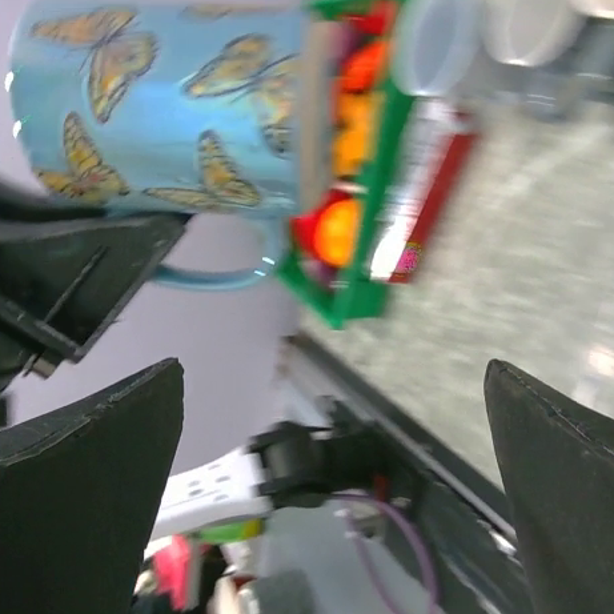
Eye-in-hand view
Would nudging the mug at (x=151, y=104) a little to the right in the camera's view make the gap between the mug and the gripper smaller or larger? Smaller
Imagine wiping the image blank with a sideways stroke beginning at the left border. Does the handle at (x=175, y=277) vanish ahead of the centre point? Yes
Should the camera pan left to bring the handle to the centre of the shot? Yes
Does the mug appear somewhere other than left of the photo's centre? No
